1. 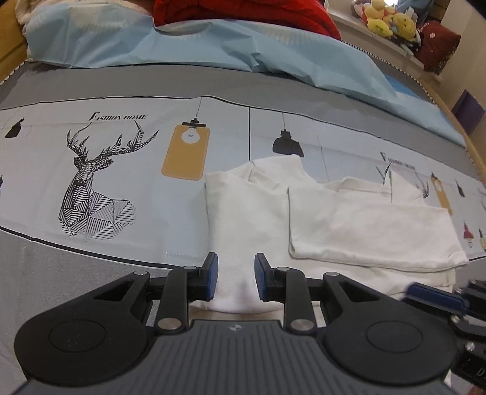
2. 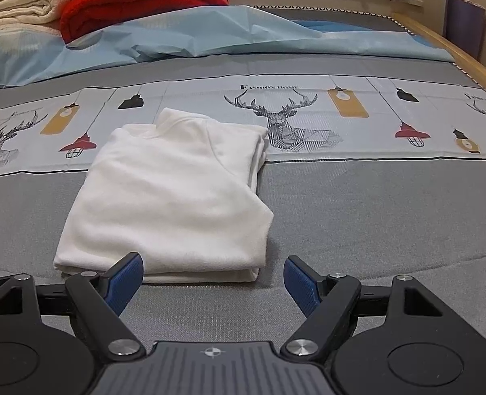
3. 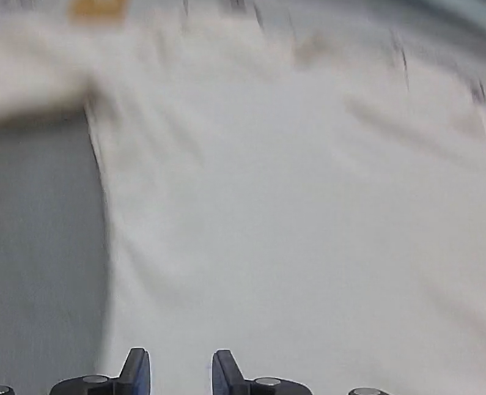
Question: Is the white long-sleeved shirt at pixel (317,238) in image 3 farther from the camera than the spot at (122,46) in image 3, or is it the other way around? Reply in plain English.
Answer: Between the white long-sleeved shirt at pixel (317,238) in image 3 and the spot at (122,46) in image 3, the greater distance from the camera belongs to the spot at (122,46) in image 3.

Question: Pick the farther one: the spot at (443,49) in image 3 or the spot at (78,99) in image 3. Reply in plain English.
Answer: From the camera's viewpoint, the farther of the spot at (443,49) in image 3 and the spot at (78,99) in image 3 is the spot at (443,49) in image 3.

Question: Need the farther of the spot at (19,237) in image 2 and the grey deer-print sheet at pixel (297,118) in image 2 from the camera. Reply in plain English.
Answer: Ranking the spot at (19,237) in image 2 and the grey deer-print sheet at pixel (297,118) in image 2 by depth, the farther comes out as the grey deer-print sheet at pixel (297,118) in image 2.

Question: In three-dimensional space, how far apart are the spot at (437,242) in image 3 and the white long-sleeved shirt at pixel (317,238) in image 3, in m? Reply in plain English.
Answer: From the spot at (437,242) in image 3 to the white long-sleeved shirt at pixel (317,238) in image 3 it is 0.116 m.

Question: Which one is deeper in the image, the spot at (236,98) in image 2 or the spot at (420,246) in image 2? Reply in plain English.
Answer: Of the spot at (420,246) in image 2 and the spot at (236,98) in image 2, the more remote from the camera is the spot at (236,98) in image 2.

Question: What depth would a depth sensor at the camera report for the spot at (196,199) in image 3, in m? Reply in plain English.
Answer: Seen from the camera, the spot at (196,199) in image 3 lies at a depth of 0.319 m.

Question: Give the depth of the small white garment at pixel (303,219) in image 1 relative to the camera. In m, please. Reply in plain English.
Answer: The small white garment at pixel (303,219) in image 1 sits 0.306 m from the camera.

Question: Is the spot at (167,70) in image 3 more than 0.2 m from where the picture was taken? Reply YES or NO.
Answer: YES

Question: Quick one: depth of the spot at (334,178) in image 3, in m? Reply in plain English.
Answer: The spot at (334,178) in image 3 appears at a camera distance of 0.374 m.

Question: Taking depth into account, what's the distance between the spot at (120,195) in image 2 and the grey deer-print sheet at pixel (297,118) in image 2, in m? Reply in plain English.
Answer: Between the spot at (120,195) in image 2 and the grey deer-print sheet at pixel (297,118) in image 2, the distance is 0.336 m.

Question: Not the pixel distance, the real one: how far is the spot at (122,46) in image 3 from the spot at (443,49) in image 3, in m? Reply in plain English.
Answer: The distance of the spot at (122,46) in image 3 from the spot at (443,49) in image 3 is about 0.524 m.

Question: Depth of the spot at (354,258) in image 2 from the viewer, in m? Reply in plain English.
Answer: The z-distance from the camera to the spot at (354,258) in image 2 is 0.321 m.

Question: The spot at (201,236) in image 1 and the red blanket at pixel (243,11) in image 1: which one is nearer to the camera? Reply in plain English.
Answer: In the comparison between the spot at (201,236) in image 1 and the red blanket at pixel (243,11) in image 1, the closer to the camera is the spot at (201,236) in image 1.

